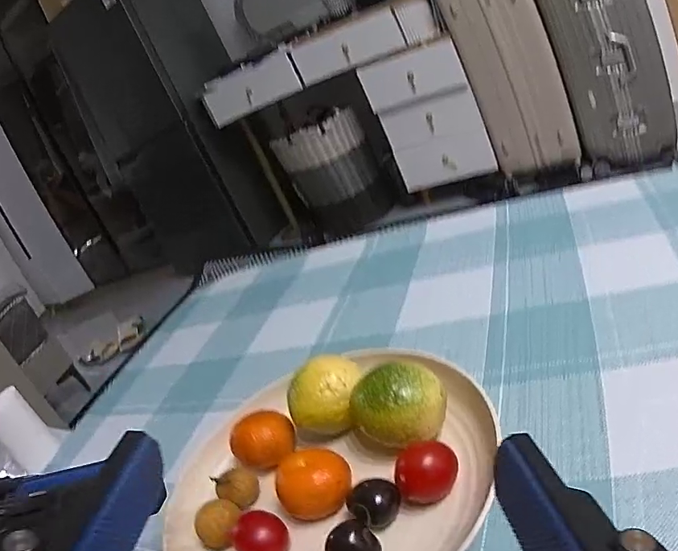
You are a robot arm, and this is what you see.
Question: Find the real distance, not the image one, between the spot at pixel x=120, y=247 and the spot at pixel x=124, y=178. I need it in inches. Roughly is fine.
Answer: They're about 25 in apart.

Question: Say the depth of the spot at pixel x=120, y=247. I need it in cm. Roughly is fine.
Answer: Its depth is about 293 cm.

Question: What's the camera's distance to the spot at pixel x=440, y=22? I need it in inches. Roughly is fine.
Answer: It's roughly 60 in from the lens.

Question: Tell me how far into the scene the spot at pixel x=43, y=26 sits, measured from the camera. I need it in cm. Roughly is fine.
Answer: Around 232 cm.

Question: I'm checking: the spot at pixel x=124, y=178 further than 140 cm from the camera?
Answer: yes

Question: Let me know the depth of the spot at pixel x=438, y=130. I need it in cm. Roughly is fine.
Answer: I'd estimate 174 cm.

